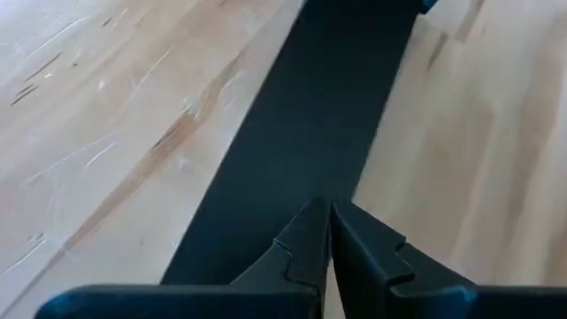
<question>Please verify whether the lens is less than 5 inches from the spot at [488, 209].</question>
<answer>Nope.</answer>
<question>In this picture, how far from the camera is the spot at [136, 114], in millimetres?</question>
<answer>202 millimetres.</answer>
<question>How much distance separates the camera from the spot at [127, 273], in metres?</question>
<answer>0.172 metres.</answer>
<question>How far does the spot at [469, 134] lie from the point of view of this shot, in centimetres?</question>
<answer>25.5 centimetres.</answer>
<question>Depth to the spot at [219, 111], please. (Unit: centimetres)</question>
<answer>21.5 centimetres.</answer>
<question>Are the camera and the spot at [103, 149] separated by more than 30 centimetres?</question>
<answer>Nope.</answer>
